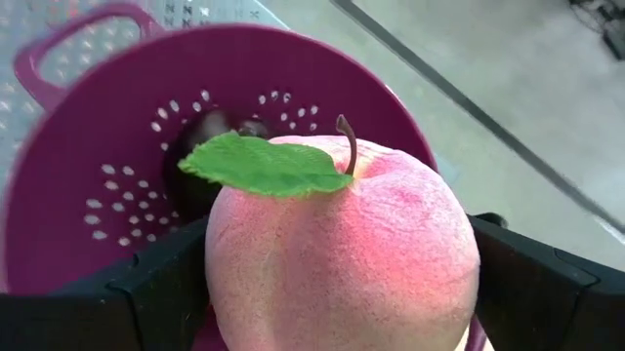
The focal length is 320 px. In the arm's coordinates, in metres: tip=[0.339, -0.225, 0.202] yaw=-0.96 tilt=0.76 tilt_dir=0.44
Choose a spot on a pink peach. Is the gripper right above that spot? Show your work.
Pink peach: at (341, 258)
Going straight down, the gripper lands at: (342, 227)
Gap right in the picture ~ -0.009 m
Gap up in the picture ~ -0.014 m
Picture right, in the arm's axes = (cos(yaw), sin(yaw)) = (cos(-0.96), sin(-0.96)) = (0.574, -0.819)
Picture up, in the arm's axes = (-sin(yaw), cos(yaw)) = (0.819, 0.574)
Move = gap right * picture right + gap up * picture up = -0.009 * (0.574, -0.819) + (-0.014) * (0.819, 0.574) = (-0.017, -0.001) m
Goal = tip + move = (0.339, -0.225) + (-0.017, -0.001) = (0.322, -0.226) m
Length of the move = sqrt((-0.017)**2 + (-0.001)**2) = 0.017 m
Lined up (within 0.02 m)? 0.017 < 0.02, so yes
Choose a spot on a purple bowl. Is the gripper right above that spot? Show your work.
Purple bowl: at (107, 195)
Going straight down, the gripper lands at: (342, 227)
Gap right in the picture ~ -0.086 m
Gap up in the picture ~ 0.014 m
Picture right, in the arm's axes = (cos(yaw), sin(yaw)) = (cos(-0.96), sin(-0.96)) = (0.574, -0.819)
Picture up, in the arm's axes = (-sin(yaw), cos(yaw)) = (0.819, 0.574)
Move = gap right * picture right + gap up * picture up = -0.086 * (0.574, -0.819) + 0.014 * (0.819, 0.574) = (-0.038, 0.078) m
Goal = tip + move = (0.339, -0.225) + (-0.038, 0.078) = (0.301, -0.147) m
Length of the move = sqrt((-0.038)**2 + 0.078**2) = 0.087 m
Lined up (within 0.02 m)? 0.087 >= 0.02, so no
